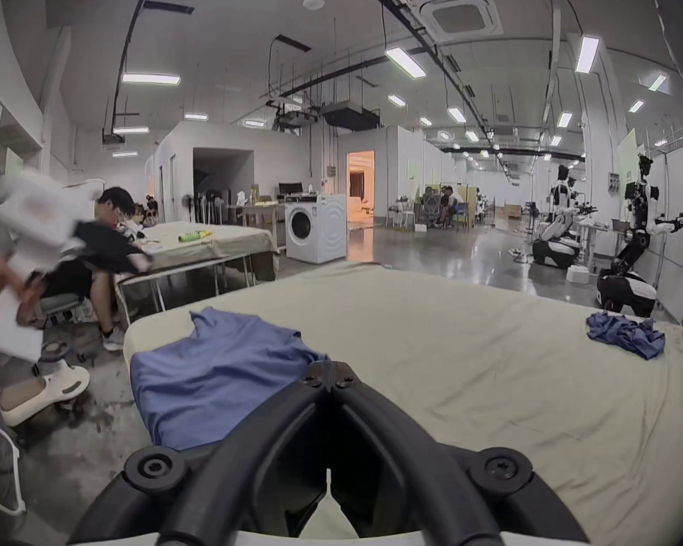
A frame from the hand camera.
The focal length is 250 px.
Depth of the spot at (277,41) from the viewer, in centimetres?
441.5 centimetres
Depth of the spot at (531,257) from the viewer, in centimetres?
343.3 centimetres
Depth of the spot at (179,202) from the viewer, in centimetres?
541.3 centimetres
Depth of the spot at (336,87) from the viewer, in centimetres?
638.8 centimetres
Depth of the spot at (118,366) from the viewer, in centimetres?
95.0 centimetres
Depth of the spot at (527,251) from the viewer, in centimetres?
370.7 centimetres
